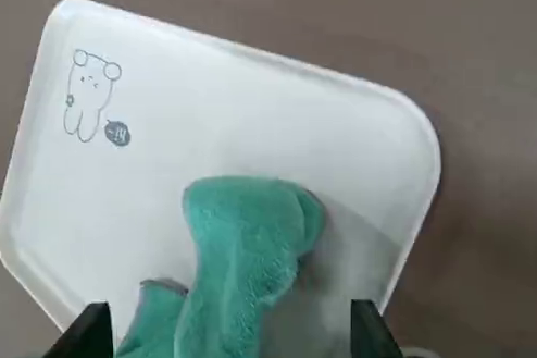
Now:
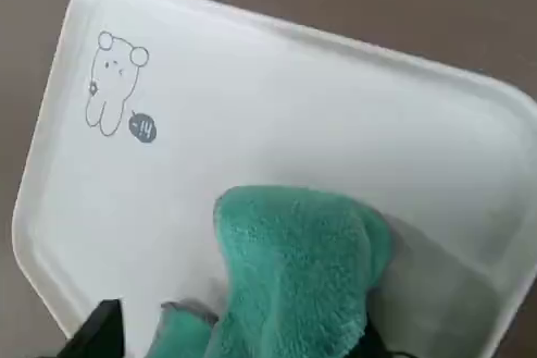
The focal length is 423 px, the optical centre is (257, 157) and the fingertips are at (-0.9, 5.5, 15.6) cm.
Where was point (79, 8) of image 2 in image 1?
[55, 28]
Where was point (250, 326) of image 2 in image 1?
[214, 289]
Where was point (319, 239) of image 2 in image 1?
[263, 212]
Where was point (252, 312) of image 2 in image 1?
[215, 277]
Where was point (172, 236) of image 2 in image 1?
[145, 224]
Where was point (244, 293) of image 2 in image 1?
[208, 264]
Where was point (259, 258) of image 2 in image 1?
[220, 233]
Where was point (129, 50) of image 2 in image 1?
[103, 66]
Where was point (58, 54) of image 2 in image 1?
[35, 71]
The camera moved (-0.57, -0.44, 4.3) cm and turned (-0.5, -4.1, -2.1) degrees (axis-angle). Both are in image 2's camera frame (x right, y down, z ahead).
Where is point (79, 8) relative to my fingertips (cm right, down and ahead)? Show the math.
Match in image 1: (55, 28)
Lens distortion: small
Without the rotation = (55, 28) rotated by (0.5, 4.1, 2.1) degrees = (95, 21)
Shift in x = 95 - 79 = 16 px
Pixels from centre = 95 - 257 = -162 px
Depth = (focal length * move right - pixels from centre * move ahead) / shift = (423 * (-0.57) - (-162) * 4.3) / 16 = (-241.11 - (-696.6)) / 16 = 455.49 / 16 = 28.5 cm
Right of the camera ~ -12.1 cm
Down from the camera ~ -10.2 cm
From the fingertips = (right, down, depth) - fingertips = (-12.1, -10.2, 28.5) - (-0.9, 5.5, 15.6) = (-11.2, -15.7, 12.9) cm
Between the fingers? no
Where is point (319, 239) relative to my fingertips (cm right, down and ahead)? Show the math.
Match in image 1: (263, 212)
Lens distortion: small
Without the rotation = (263, 212) rotated by (0.5, 4.1, 2.1) degrees = (291, 209)
Shift in y = 209 - 239 = -30 px
Pixels from centre = 209 - 157 = 52 px
Depth = (focal length * move down - pixels from centre * move ahead) / shift = (423 * (-0.44) - 52 * 4.3) / (-30) = (-186.12 - 223.6) / (-30) = -409.72 / (-30) = 13.7 cm
Right of the camera = (x - centre x) * depth / focal length = (319 - 257) * 13.7 / 423 = 2.0 cm
Down from the camera = (y - centre y) * depth / focal length = (239 - 157) * 13.7 / 423 = 2.7 cm
From the fingertips = (right, down, depth) - fingertips = (2.0, 2.7, 13.7) - (-0.9, 5.5, 15.6) = (2.9, -2.8, -1.9) cm
Between the fingers? no
